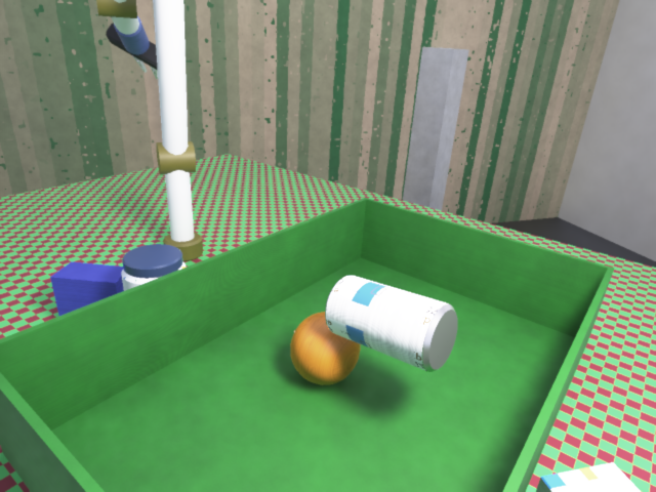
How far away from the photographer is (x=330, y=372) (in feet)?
1.611

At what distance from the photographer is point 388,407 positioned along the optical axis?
0.503 metres

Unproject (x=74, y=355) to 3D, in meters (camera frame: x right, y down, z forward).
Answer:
(-0.252, 0.108, 0.443)

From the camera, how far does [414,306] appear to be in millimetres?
415

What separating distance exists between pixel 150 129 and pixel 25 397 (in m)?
2.450

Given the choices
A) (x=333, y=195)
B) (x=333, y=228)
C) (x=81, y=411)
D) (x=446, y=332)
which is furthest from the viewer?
(x=333, y=195)

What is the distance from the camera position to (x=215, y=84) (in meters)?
2.621

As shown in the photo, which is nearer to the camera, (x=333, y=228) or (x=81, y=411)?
(x=81, y=411)

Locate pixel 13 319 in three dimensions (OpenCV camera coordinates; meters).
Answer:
(-0.434, 0.101, 0.618)

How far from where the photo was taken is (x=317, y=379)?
1.635 feet

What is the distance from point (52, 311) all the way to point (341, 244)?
453 millimetres

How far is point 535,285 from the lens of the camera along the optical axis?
662 mm

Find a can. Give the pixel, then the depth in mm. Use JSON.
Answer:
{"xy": [393, 322], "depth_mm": 416}

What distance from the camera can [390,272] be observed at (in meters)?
0.805

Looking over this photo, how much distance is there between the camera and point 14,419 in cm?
33.8

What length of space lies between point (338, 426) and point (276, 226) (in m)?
0.575

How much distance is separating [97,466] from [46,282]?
0.407 metres

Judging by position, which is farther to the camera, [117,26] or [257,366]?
[117,26]
